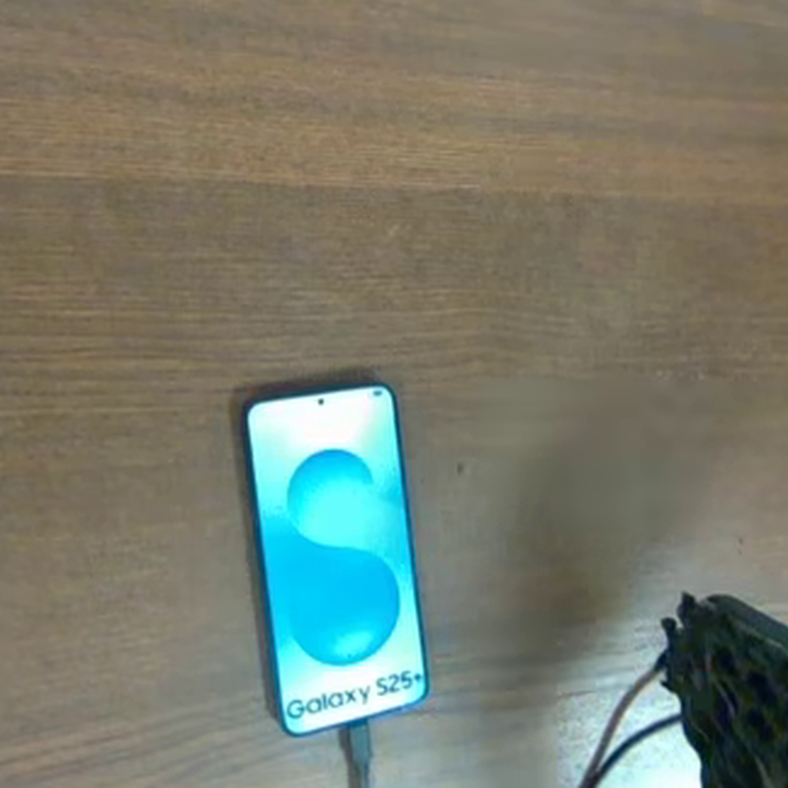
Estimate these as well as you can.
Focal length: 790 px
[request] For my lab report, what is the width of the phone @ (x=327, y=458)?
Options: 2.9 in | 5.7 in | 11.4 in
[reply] 2.9 in
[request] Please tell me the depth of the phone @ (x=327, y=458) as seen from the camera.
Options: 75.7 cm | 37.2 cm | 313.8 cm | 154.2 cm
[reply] 37.2 cm
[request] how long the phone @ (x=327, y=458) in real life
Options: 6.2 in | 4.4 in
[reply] 6.2 in
